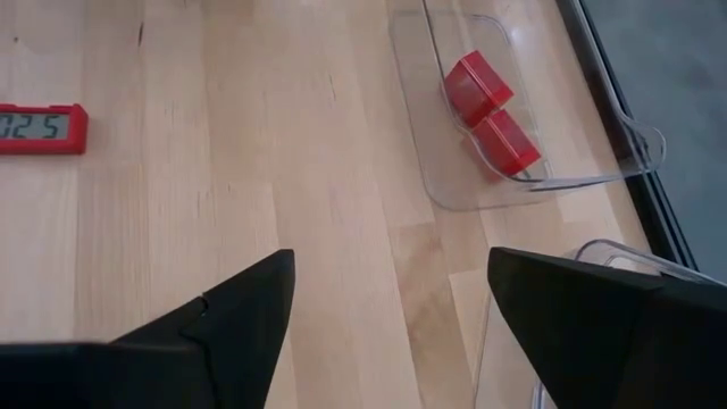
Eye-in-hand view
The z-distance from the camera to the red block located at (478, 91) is thirty-four centimetres.
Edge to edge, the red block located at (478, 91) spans five centimetres.
